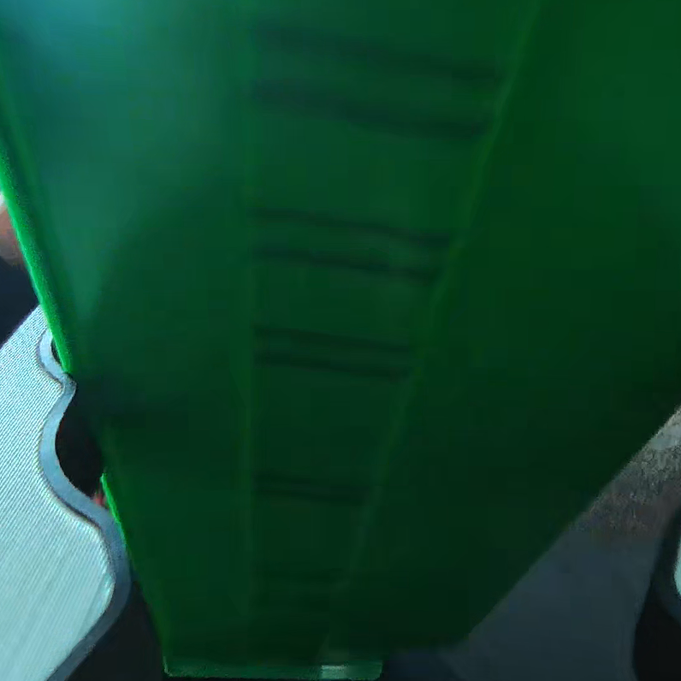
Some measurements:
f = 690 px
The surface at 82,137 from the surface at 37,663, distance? 5.4 centimeters
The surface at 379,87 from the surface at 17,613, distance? 6.5 centimeters
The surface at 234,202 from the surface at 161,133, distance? 1.2 centimeters
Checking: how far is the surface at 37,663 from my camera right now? 6.6 centimeters
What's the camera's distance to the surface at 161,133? 7.9 centimeters
